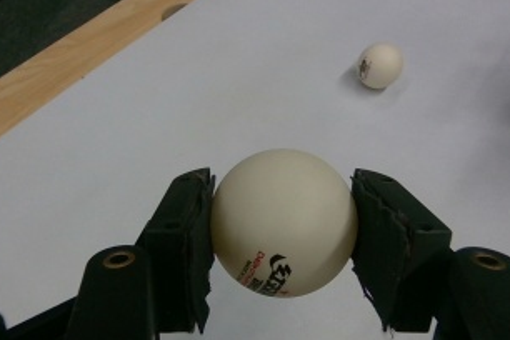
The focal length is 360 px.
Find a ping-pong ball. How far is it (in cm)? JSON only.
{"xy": [379, 67], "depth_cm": 31.5}
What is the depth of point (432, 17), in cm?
39.5
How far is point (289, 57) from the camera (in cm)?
36.7
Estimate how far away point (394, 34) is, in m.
0.383
